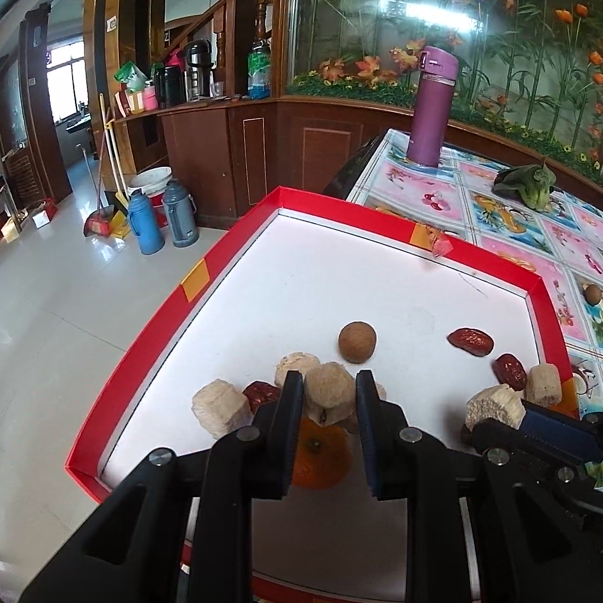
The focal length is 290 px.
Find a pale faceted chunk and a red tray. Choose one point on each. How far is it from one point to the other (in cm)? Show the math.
Pale faceted chunk: at (327, 393), depth ≈ 11.3 cm
Red tray: at (155, 326), depth ≈ 13.8 cm
Difference in the image plane ≈ 9.6 cm
Depth difference = 13.8 − 11.3 = 2.5 cm
Distance = √(difference in the image plane² + depth difference²) = √(9.6² + 2.5²) = 9.9 cm
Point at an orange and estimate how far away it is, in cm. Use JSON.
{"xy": [318, 456], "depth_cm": 10.3}
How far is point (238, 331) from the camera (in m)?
0.170
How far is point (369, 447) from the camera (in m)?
0.077
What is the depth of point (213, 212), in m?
1.471
